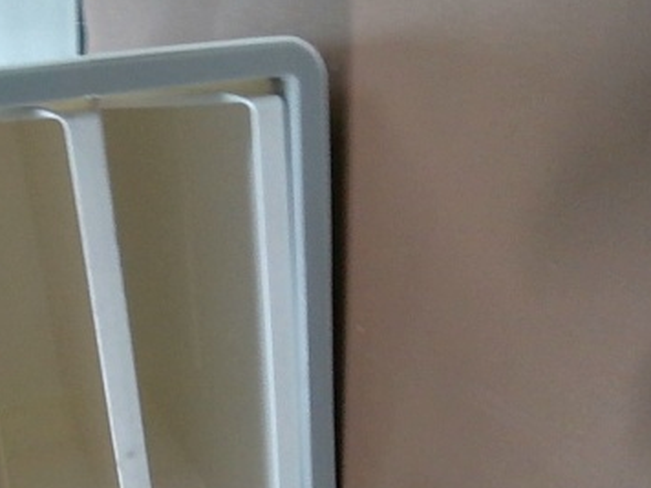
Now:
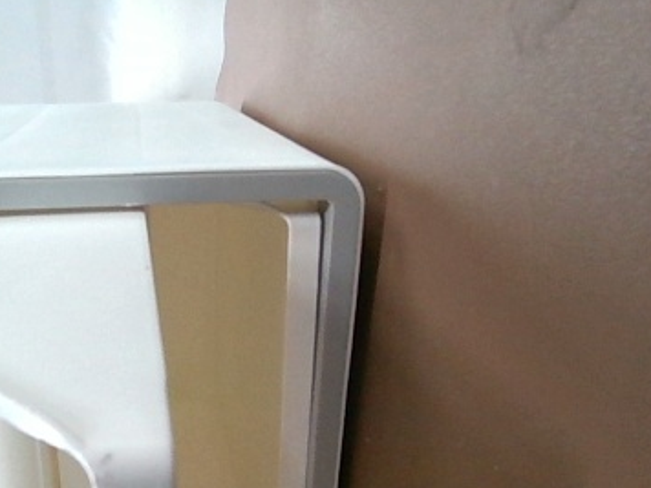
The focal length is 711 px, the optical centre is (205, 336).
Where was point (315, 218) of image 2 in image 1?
[276, 100]
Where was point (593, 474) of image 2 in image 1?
out of view
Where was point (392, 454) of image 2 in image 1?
[399, 326]
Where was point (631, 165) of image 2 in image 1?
out of view
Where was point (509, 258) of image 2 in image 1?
[531, 48]
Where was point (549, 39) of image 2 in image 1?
out of view
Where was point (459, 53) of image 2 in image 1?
out of view
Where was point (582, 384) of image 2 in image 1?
out of view
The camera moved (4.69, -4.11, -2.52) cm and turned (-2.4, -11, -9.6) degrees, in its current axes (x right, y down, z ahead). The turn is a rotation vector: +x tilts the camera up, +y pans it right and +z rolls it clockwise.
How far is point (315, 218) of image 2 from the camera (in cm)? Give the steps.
Match in image 1: (276, 100)
Lens distortion: small
Without the rotation = (276, 100) rotated by (2.4, 11, 9.6) degrees = (464, 83)
Shift in x = 464 - 315 = 149 px
Pixels from centre = 464 - 205 = 259 px
Depth = (focal length * move right - pixels from centre * move ahead) / shift = (711 * 4.69 - 259 * (-2.52)) / 149 = (3334.59 - (-652.68)) / 149 = 3987.27 / 149 = 26.8 cm
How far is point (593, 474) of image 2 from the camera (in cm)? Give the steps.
Match in image 1: out of view, so can't triangulate
Estimated depth ≈ 14.4 cm
